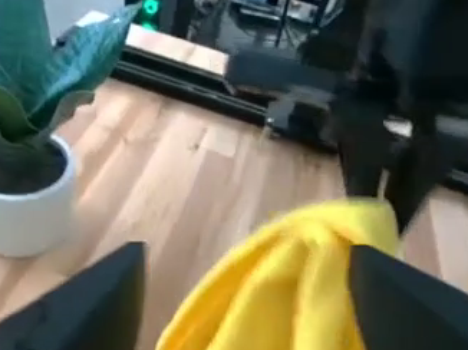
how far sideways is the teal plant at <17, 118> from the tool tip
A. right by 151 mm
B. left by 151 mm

B

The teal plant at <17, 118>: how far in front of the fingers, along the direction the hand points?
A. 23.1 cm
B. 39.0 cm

A

